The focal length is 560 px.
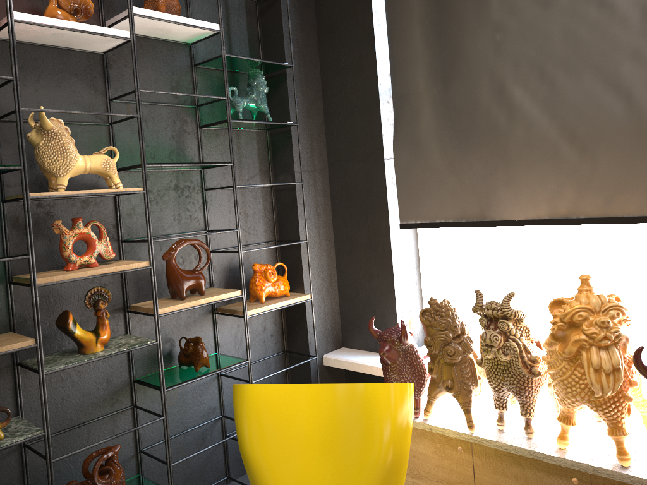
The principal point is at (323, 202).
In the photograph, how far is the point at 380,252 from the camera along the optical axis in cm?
327

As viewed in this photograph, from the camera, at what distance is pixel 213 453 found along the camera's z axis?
2988 mm

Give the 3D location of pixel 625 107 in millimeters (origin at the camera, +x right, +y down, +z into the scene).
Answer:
(1270, -397, 2353)

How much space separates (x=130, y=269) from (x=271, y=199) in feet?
3.78

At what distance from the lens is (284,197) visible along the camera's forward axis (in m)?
3.36

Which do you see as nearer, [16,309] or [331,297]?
[16,309]

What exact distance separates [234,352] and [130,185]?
1103mm

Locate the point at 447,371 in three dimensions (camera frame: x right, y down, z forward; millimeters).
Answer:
(503, 688, 2274)

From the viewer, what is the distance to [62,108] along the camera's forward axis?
2.49 meters

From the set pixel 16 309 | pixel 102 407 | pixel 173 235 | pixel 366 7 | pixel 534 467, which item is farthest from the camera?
pixel 366 7

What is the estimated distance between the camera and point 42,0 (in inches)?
96.5

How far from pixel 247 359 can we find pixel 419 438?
93cm

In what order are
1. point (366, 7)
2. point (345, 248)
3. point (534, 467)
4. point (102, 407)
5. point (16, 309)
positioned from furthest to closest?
point (345, 248) → point (366, 7) → point (102, 407) → point (16, 309) → point (534, 467)

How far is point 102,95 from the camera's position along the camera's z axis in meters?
2.63

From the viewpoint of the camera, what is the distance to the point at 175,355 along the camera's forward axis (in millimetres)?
2849

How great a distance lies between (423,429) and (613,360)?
0.88m

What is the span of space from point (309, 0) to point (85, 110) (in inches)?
62.0

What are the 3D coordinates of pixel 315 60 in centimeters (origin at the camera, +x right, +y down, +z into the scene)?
(-5, -88, 347)

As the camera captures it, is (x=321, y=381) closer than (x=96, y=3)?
No

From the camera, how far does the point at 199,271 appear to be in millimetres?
2767

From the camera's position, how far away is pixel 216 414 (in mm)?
3011

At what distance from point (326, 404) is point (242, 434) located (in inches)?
11.9

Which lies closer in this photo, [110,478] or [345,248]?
[110,478]
